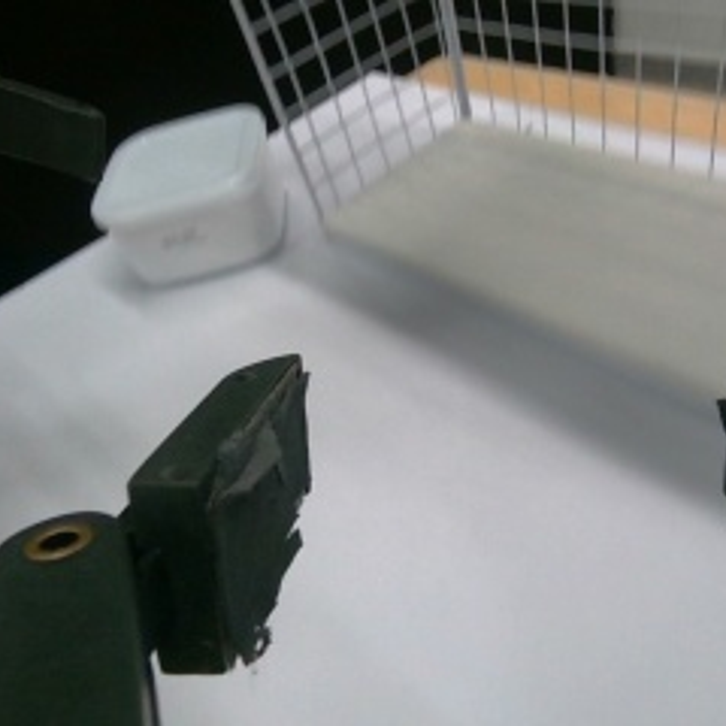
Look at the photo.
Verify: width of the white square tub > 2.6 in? Yes.
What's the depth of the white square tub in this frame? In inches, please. 16.5 in.
